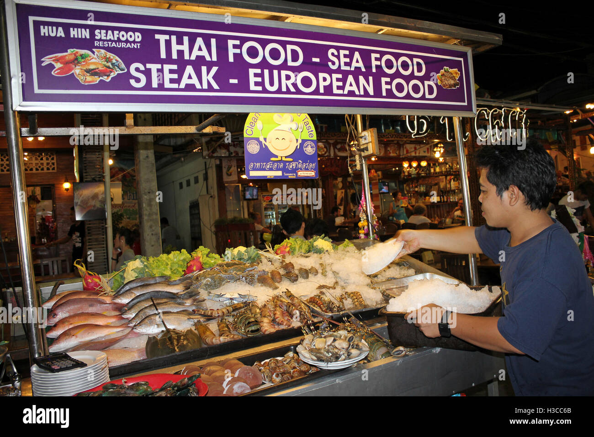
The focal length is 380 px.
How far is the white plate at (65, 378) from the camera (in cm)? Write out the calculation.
Opposite edges: (31, 381), (109, 374)
True size: about 39.3 cm
Size in the image = sqrt((109 - 31)^2 + (381 - 374)^2) = 78 px
Distance from the camera = focal length * true size / size in the image = 380 * 39.3 / 78 = 191.5 cm
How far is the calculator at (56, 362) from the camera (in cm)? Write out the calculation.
Opposite edges: (33, 359), (86, 364)
True size: about 27.6 cm
Size in the image = sqrt((86 - 33)^2 + (364 - 359)^2) = 53 px
Distance from the camera = focal length * true size / size in the image = 380 * 27.6 / 53 = 197.9 cm
